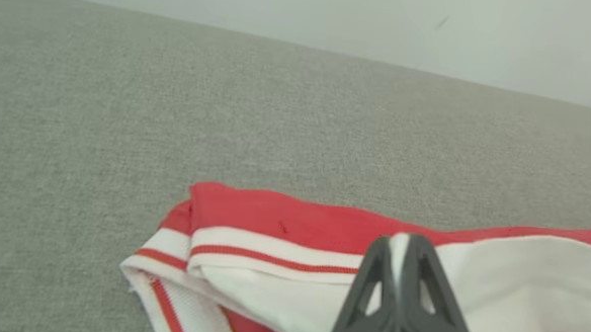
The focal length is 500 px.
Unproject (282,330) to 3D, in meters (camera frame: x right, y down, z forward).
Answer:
(-0.004, 0.053, 0.155)

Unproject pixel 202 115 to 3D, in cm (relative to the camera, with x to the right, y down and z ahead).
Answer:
(-4.7, -2.5, 27.8)

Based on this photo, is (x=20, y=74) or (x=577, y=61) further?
(x=577, y=61)

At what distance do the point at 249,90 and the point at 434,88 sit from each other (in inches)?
6.22

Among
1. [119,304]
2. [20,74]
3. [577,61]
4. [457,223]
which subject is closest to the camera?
[119,304]

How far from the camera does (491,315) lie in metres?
0.148

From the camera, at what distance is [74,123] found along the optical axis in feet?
0.828

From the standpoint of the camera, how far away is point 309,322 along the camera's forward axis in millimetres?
153

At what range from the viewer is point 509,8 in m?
0.576

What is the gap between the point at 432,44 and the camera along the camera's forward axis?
0.595 meters

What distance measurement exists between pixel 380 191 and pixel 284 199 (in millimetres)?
66

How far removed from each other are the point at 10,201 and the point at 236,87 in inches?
5.56

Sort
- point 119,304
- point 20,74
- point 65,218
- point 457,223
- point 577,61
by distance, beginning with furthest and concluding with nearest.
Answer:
point 577,61
point 20,74
point 457,223
point 65,218
point 119,304

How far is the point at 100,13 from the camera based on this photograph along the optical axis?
36.4 cm

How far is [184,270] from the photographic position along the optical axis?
0.182 metres

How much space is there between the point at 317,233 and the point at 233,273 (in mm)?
38

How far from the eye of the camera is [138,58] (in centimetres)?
31.8

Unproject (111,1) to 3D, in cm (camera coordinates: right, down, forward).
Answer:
(-17.8, -16.1, 55.4)

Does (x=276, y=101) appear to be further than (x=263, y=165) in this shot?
Yes

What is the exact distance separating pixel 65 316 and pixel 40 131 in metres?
0.103

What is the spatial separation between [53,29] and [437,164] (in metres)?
0.241

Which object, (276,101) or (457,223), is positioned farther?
(276,101)

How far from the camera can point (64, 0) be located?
0.371 metres
